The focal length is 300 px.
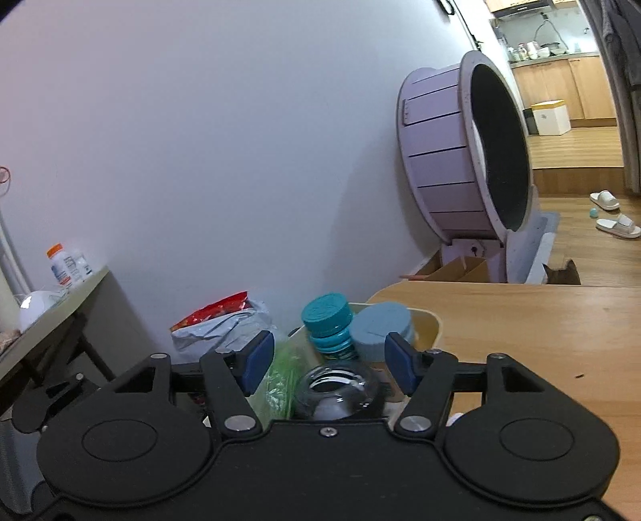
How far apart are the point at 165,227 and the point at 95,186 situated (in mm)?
219

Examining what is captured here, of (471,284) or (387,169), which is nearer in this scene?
(471,284)

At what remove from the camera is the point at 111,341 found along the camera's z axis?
1.935 ft

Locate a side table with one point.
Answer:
(53, 312)

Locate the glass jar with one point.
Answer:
(341,391)

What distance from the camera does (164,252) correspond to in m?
0.67

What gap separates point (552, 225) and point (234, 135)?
4.888 feet

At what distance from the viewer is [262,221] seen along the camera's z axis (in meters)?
0.82

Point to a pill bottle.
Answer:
[60,265]

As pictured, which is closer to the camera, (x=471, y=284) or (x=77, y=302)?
(x=77, y=302)

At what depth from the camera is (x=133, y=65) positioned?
0.52 metres

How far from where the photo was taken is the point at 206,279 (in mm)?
742

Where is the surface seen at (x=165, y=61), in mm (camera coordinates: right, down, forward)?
(-443, -556, 576)

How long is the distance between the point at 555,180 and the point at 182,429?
6.866 ft

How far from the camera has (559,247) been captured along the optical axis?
104.9 centimetres

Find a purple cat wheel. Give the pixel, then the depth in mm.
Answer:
(461,160), 820 mm

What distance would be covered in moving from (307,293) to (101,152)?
728 mm

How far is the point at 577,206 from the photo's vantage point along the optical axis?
122.5 cm

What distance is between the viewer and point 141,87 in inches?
21.87

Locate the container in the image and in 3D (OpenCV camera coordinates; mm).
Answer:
(431, 323), at (80, 45, 221)

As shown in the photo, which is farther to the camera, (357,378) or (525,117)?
(525,117)

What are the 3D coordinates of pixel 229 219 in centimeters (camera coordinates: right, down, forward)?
(-26.6, -12.7, 76.3)
